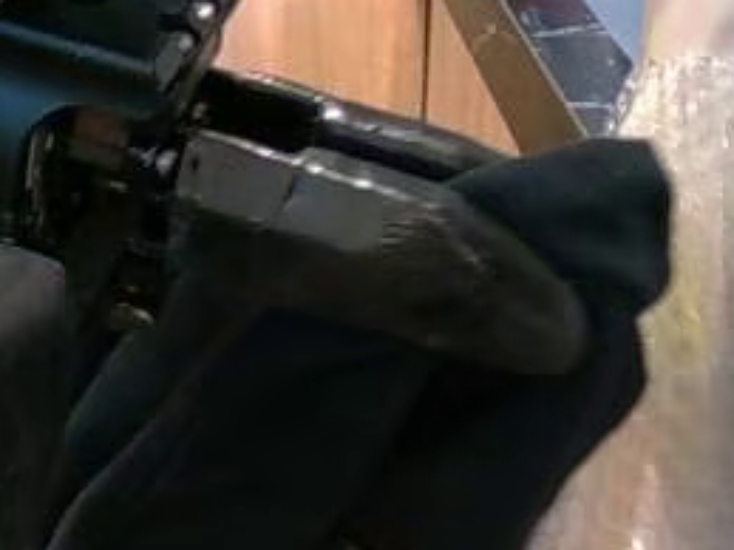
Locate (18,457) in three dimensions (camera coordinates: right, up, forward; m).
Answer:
(-0.025, -0.013, 0.082)

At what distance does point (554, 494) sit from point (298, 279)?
0.258 feet

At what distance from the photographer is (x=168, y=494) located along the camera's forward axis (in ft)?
0.707

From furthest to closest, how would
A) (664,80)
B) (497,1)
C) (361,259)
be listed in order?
(497,1) → (664,80) → (361,259)

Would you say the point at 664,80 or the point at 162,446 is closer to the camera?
the point at 162,446

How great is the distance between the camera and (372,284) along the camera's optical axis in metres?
0.167

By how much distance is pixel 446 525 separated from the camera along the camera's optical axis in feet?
0.714

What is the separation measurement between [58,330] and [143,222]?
8.6 cm

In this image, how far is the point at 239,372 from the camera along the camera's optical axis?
0.193 m

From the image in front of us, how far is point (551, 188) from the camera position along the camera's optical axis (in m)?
0.182

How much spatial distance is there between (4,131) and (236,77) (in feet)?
0.132

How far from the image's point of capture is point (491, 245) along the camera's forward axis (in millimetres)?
171

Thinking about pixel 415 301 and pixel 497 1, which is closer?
pixel 415 301

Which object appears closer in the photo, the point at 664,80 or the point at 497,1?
the point at 664,80

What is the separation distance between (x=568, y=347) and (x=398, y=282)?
0.117 feet

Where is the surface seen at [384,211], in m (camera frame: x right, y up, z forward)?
(0.002, 0.009, 0.165)

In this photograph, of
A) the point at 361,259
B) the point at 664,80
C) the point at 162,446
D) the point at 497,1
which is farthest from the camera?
the point at 497,1

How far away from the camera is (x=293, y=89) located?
0.628 feet

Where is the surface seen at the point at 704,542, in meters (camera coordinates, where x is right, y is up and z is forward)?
(0.076, -0.060, 0.254)

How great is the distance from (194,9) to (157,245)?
3.7 cm

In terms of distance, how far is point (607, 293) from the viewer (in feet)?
0.615

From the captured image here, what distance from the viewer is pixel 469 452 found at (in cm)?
20.6

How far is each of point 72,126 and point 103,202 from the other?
14mm
